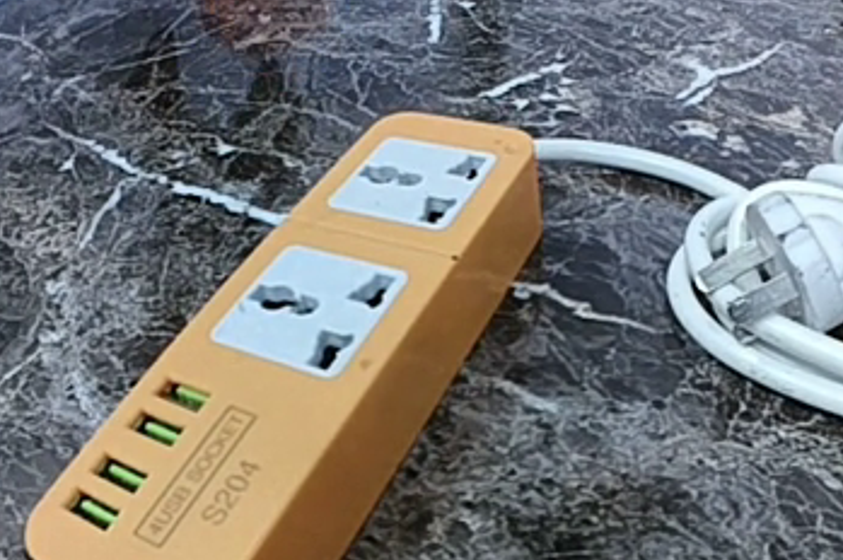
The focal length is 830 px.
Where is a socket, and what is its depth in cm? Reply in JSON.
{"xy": [196, 527], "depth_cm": 14.5}
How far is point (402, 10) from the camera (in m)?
0.354
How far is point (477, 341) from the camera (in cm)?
20.9
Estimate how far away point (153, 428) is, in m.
0.163
